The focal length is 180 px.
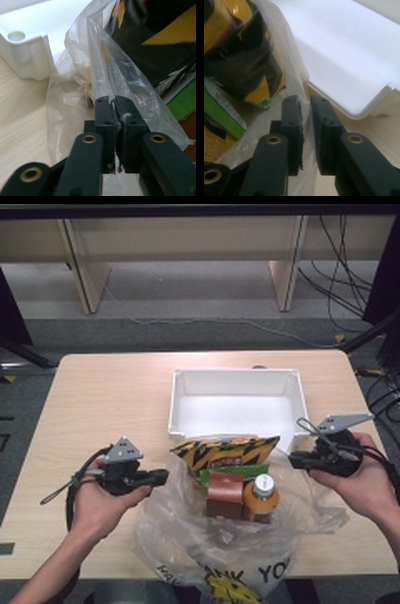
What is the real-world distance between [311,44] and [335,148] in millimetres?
233

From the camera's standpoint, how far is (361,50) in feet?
0.922

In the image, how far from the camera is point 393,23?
30.7cm

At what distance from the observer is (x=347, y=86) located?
0.254 metres

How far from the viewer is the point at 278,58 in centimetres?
15.1

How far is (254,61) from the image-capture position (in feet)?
0.423

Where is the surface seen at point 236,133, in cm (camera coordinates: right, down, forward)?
(-6.1, 3.4, 16.7)

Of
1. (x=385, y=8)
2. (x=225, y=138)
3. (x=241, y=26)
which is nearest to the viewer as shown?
(x=241, y=26)

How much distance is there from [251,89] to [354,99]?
0.145 metres

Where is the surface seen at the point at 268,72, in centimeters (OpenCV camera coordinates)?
(-2.8, -2.1, 14.9)

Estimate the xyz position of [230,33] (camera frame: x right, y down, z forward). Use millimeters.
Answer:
(-37, -34, 93)

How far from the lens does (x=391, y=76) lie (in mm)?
262

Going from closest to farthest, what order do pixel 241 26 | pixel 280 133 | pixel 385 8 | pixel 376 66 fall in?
pixel 280 133, pixel 241 26, pixel 376 66, pixel 385 8

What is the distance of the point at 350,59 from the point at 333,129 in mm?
216

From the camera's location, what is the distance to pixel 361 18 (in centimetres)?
31.2

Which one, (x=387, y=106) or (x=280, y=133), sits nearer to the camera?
(x=280, y=133)

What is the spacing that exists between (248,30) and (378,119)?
18.8 centimetres

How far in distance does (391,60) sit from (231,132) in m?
0.239

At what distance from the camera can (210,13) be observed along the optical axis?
76 mm

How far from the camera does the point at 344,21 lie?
0.309 metres

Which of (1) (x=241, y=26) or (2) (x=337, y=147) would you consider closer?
(2) (x=337, y=147)

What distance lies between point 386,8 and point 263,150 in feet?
1.079
